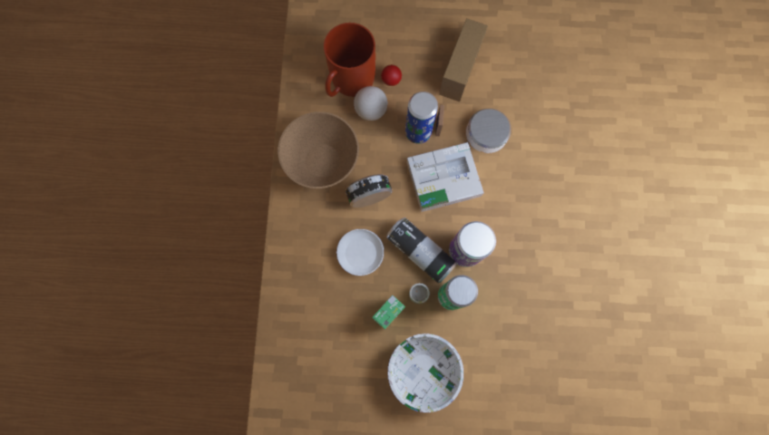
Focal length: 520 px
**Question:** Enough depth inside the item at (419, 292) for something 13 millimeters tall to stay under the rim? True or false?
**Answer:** True

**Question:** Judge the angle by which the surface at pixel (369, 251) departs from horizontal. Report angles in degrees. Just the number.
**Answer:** 0

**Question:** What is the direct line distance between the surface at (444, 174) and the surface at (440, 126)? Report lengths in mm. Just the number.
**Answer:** 95

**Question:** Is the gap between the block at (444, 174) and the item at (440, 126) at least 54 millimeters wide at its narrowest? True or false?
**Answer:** False

